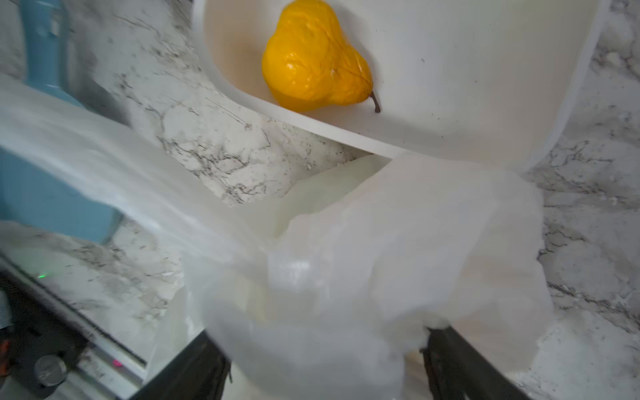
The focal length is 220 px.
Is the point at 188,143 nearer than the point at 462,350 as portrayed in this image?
No

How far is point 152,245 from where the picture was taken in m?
0.227

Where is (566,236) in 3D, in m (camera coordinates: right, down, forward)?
(0.234, 0.034, 0.213)

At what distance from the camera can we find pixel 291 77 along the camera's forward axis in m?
0.153

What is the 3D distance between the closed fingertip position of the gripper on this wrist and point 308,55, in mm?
151

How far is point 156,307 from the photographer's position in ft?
0.759

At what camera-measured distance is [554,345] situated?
0.218 meters

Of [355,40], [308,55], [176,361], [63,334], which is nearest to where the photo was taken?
[176,361]

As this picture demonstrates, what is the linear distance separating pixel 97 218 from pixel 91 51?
5.99 inches

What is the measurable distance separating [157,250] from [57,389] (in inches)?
7.01

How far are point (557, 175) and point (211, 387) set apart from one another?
0.995ft

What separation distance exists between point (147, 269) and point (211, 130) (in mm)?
148

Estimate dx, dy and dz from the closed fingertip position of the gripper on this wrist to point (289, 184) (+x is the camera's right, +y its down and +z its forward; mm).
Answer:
(-32, -63, 122)

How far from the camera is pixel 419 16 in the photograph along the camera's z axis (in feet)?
0.661

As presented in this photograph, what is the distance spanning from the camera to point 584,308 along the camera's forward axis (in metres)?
0.215

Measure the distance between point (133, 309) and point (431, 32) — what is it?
38.6cm

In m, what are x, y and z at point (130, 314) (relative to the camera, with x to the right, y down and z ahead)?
(-0.200, 0.112, 0.232)

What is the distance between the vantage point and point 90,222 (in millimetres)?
223

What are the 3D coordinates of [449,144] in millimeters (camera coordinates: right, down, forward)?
(118, -47, 207)

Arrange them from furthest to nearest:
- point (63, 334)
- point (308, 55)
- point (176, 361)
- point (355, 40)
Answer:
point (63, 334) → point (355, 40) → point (308, 55) → point (176, 361)

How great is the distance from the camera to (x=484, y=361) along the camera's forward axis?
0.220 feet

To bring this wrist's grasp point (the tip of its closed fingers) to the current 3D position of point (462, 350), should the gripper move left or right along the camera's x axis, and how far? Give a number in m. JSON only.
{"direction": "right", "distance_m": 0.044}

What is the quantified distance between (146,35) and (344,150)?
0.217 m

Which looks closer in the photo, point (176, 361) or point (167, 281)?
point (176, 361)

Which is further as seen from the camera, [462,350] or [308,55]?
[308,55]

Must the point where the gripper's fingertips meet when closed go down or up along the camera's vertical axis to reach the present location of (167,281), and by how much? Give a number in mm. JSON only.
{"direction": "down", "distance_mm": 29}

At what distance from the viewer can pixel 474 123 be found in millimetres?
207
